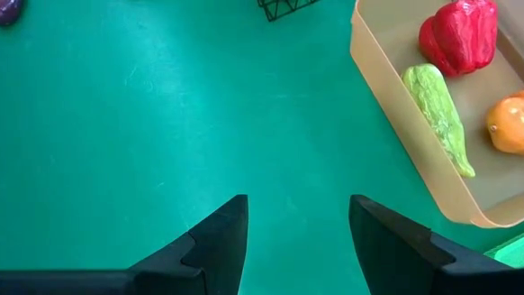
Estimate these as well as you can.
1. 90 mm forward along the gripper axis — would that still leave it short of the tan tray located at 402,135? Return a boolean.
true
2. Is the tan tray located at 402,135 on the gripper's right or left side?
right
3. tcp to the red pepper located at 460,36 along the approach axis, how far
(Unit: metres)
0.226 m
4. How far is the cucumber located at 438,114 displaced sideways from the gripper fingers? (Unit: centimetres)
14.4 cm right
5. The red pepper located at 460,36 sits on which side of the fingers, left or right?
right
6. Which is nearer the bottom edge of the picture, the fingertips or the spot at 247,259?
the spot at 247,259
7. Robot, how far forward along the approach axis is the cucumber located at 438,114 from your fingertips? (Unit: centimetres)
18.3 cm
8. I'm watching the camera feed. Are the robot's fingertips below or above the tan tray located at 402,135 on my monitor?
below
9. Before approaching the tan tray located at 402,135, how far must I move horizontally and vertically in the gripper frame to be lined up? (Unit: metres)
0.120 m right, 0.029 m down
